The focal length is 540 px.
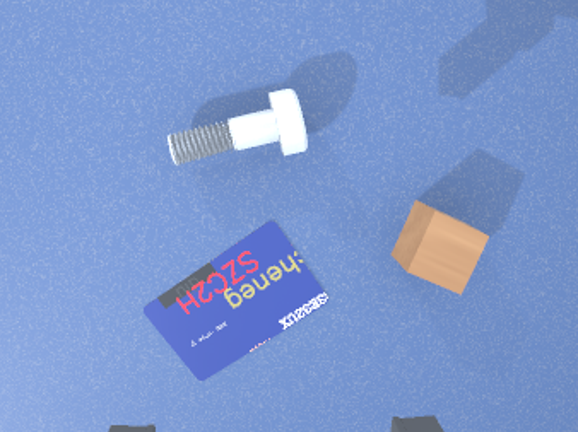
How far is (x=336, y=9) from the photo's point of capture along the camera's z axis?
0.834 feet

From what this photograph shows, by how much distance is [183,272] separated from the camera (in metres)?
0.274

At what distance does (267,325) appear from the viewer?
0.924ft

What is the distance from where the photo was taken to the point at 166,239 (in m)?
0.270

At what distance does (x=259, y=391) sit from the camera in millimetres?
290

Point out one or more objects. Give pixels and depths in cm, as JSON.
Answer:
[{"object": "cube", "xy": [438, 248], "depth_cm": 24.8}, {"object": "bolt", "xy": [247, 132], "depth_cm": 24.0}, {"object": "card", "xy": [236, 301], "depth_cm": 27.8}]

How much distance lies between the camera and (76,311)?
0.274 m

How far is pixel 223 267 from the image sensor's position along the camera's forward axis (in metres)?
0.274

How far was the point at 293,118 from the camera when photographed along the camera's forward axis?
23.3 centimetres
